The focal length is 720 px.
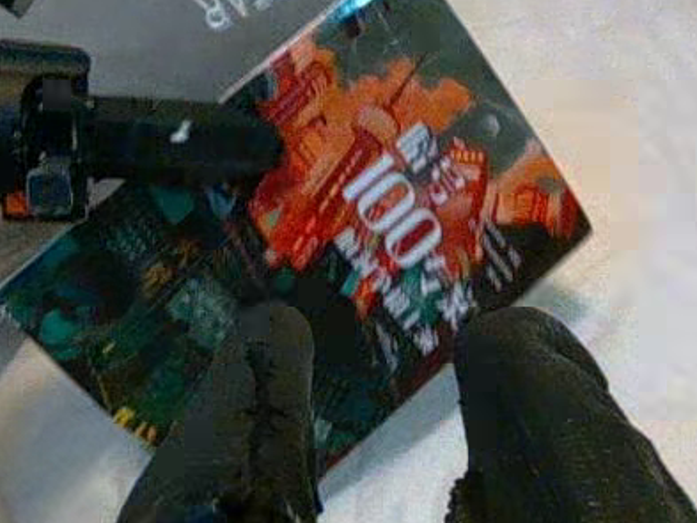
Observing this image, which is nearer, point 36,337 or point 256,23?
point 36,337

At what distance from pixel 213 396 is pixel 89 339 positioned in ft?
0.72

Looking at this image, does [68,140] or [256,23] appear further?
[256,23]

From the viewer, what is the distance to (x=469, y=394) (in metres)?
0.09

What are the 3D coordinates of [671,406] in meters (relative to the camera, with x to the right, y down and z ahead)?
(0.144, 0.065, 0.326)

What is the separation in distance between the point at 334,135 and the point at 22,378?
26.1 centimetres

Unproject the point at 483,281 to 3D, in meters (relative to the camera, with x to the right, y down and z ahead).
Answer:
(0.057, 0.009, 0.309)

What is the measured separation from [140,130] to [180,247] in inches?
1.97

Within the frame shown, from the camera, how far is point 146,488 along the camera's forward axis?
2.59 inches

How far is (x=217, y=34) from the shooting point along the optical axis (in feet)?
1.48

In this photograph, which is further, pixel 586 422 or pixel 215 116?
pixel 215 116

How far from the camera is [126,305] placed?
0.28 metres

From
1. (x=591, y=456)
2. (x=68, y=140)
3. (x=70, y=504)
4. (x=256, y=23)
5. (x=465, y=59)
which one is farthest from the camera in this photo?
(x=256, y=23)

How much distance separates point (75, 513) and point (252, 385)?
0.34 meters

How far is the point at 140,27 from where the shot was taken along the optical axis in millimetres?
426

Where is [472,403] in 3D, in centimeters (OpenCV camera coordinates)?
(1.5, 1.8, 9.0)

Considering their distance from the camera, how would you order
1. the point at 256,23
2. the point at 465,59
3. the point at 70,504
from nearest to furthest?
the point at 465,59 < the point at 70,504 < the point at 256,23

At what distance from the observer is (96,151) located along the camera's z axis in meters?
0.25

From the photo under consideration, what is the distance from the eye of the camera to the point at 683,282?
0.37 metres

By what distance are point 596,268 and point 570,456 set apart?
0.34 meters

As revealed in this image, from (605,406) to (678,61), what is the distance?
49.8 centimetres

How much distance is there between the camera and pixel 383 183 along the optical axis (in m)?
0.29

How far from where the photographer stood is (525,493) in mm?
69
